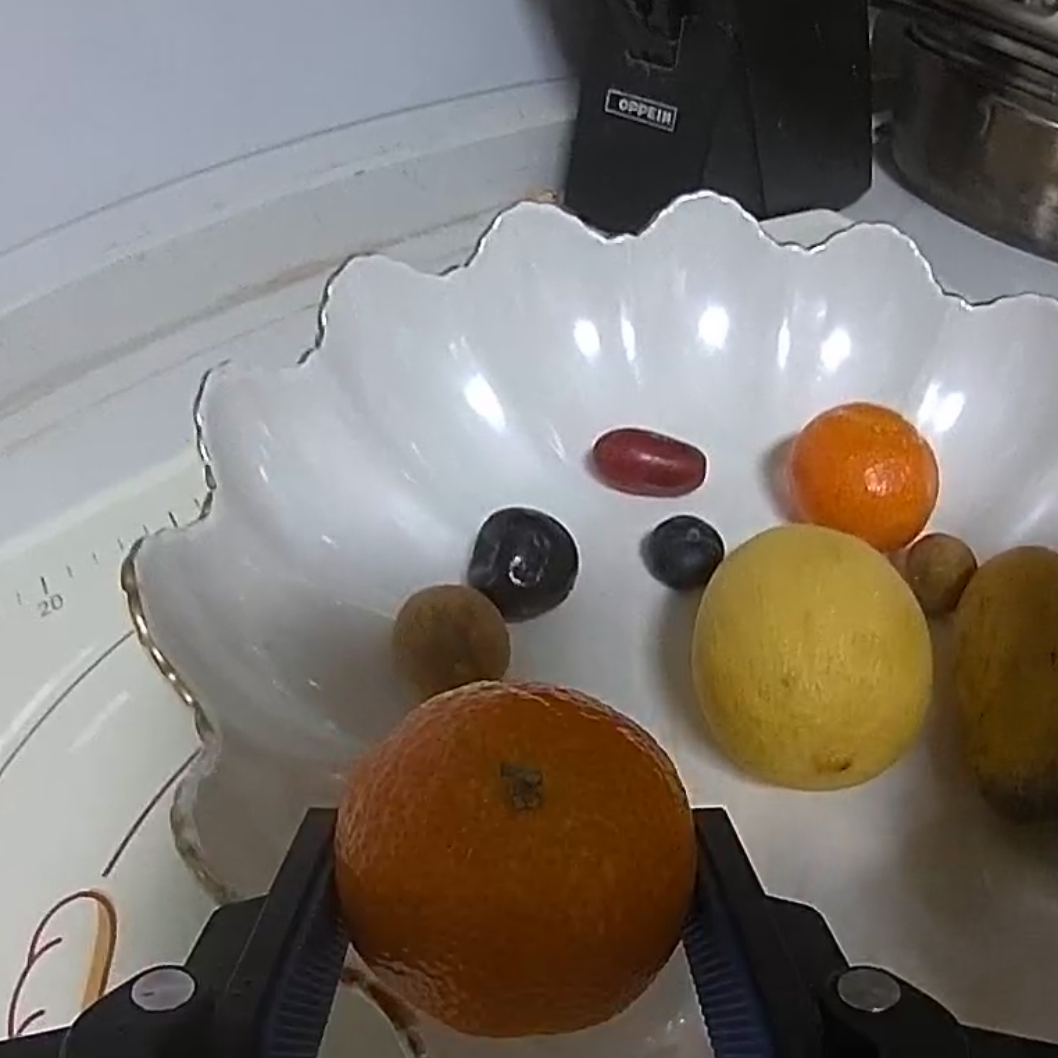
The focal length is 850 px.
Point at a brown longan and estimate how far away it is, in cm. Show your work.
Pixel: (451, 637)
Opposite edges: (395, 651), (504, 623)
Size in pixels = √((504 − 395)² + (651 − 623)²) = 113 px
Real size ≈ 2.6 cm
Depth = focal length × real size / size in pixels = 850 × 2.6 / 113 = 19.6 cm
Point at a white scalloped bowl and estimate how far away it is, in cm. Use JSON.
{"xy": [664, 322], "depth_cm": 26.5}
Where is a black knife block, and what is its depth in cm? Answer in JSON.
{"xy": [719, 3], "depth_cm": 27.8}
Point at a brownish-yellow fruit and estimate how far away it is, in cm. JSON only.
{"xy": [1039, 697], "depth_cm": 17.0}
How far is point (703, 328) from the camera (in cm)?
26.5
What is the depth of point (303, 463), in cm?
21.4
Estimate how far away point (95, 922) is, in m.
0.18
